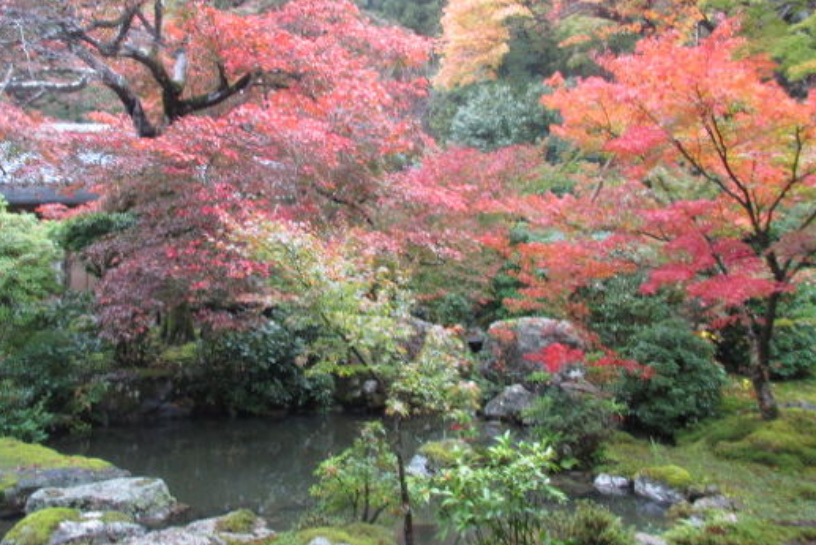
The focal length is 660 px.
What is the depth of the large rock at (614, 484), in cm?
602.0
